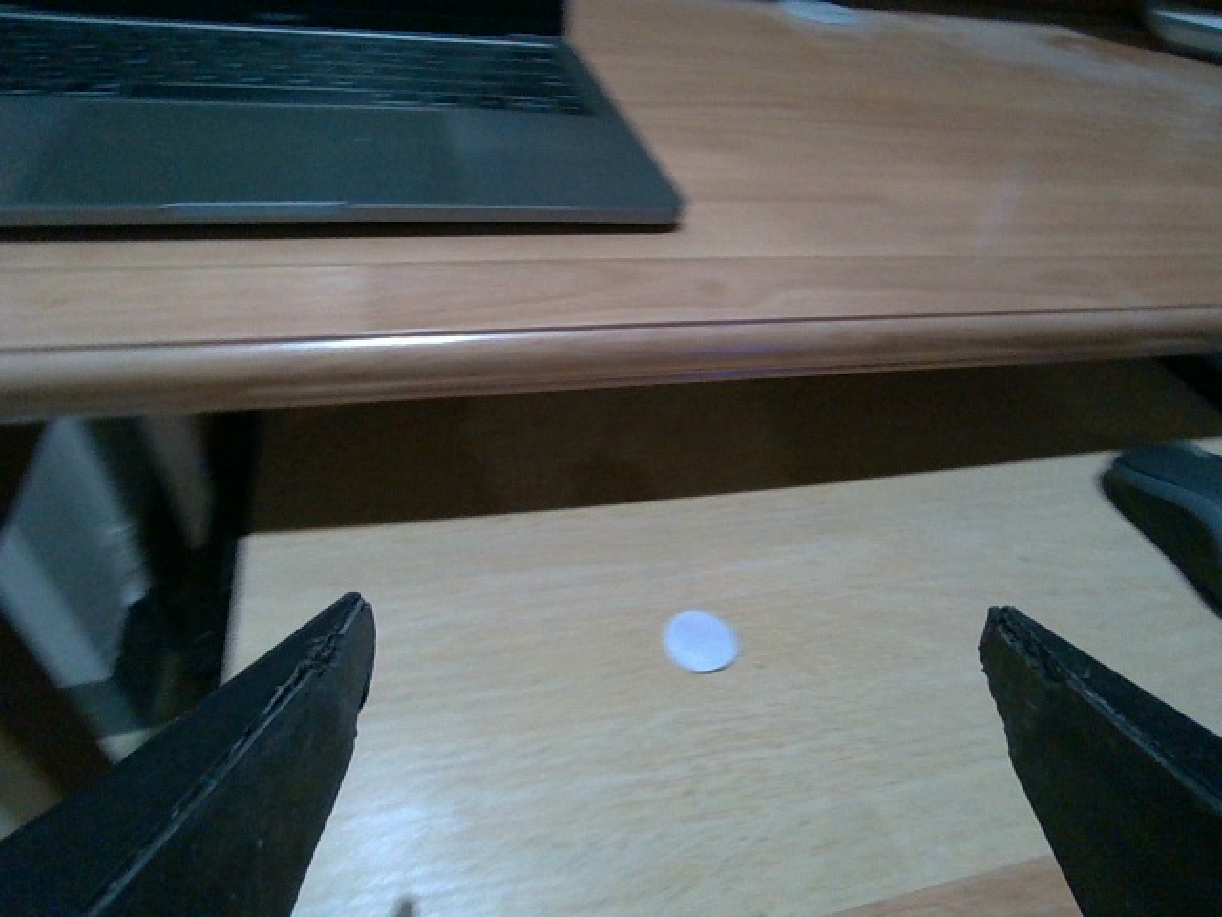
Looking at the picture, what's the actual width of the small white disc @ (701, 644)? No need to be exact. Spell it out.
Answer:
three centimetres
Not the pixel distance, the real one: how far is the small white disc @ (701, 644) from the mouse @ (1175, 512)? No need to be exact. Spell it out.
Answer:
twenty-three centimetres
How far back from the lens is the small white disc @ (701, 644)? No need to be exact. Spell it out.
Answer:
twenty-six centimetres
Depth reading at the mouse @ (1175, 512)? No need to be exact. Spell it out.
Answer:
thirty-three centimetres
